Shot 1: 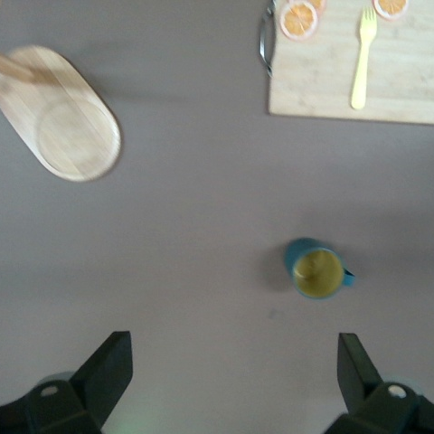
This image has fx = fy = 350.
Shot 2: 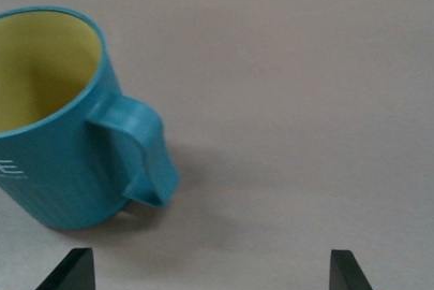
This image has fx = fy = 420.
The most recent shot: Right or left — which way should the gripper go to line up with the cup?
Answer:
left
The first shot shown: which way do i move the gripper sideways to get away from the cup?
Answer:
left
